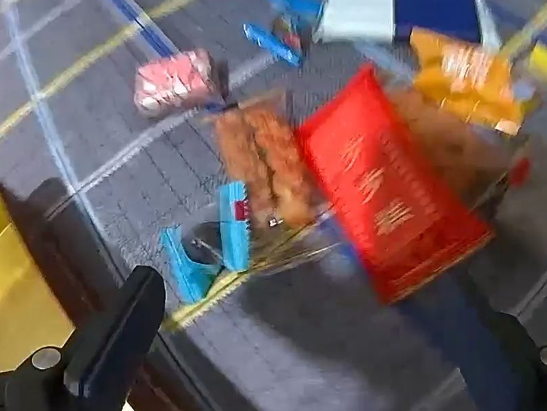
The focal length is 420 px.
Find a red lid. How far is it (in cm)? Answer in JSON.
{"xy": [391, 188], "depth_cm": 19.1}
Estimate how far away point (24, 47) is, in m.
0.326
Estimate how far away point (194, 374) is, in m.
0.184
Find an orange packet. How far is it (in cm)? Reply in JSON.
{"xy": [472, 78], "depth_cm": 21.7}
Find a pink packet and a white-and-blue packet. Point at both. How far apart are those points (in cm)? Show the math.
Pink packet: pixel (177, 80), depth ≈ 24.5 cm
White-and-blue packet: pixel (400, 13), depth ≈ 26.6 cm
Difference in the image plane ≈ 15.0 cm
Depth difference = 26.6 - 24.5 = 2.1 cm
Total distance = sqrt(difference in the image plane^2 + depth difference^2) = sqrt(15.0^2 + 2.1^2) = 15.1 cm
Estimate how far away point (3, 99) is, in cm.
29.5
